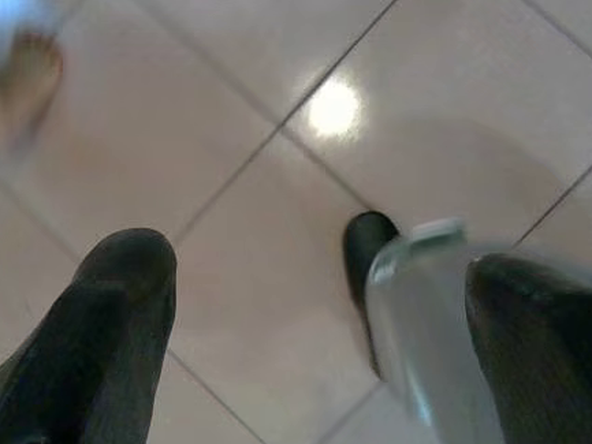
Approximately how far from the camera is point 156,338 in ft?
0.290

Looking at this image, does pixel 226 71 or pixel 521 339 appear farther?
pixel 226 71

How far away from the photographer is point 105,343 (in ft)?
0.218

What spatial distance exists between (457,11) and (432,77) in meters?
0.077

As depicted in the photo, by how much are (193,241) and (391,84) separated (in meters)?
0.300

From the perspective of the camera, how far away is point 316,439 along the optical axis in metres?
0.672

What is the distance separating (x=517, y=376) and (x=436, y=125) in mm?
583

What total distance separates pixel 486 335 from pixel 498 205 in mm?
567

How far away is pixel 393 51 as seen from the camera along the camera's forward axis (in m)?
0.642

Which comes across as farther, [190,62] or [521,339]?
[190,62]

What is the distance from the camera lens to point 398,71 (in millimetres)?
642

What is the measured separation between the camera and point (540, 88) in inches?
24.49

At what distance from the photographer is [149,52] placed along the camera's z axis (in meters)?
0.672

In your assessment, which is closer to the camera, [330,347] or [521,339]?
[521,339]

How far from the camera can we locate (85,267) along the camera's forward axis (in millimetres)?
85

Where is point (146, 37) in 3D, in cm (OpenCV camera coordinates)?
(-18.0, -22.3, 67.1)

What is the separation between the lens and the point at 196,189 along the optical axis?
26.74 inches

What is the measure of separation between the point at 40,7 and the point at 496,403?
74.4cm

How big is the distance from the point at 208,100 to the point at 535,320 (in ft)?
2.067

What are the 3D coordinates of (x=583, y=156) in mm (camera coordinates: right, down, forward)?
(316, -72, 619)

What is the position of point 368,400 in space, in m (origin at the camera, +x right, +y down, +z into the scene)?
(0.086, 0.213, 0.661)
